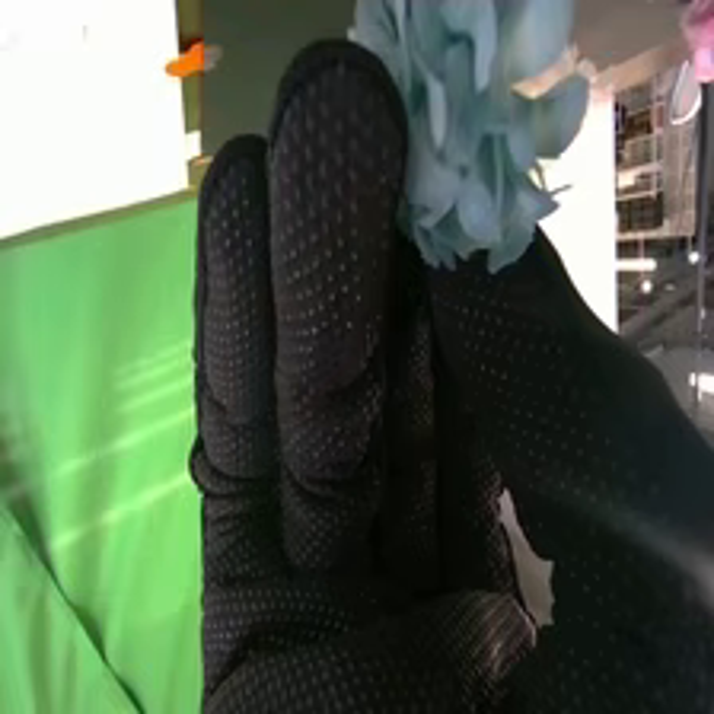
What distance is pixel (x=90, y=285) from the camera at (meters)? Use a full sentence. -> The camera depth at pixel (x=90, y=285) is 0.989 m.
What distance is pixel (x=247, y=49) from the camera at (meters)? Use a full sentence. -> The camera depth at pixel (x=247, y=49) is 0.128 m.
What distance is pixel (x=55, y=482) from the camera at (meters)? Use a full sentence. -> The camera depth at pixel (x=55, y=482) is 0.996 m.
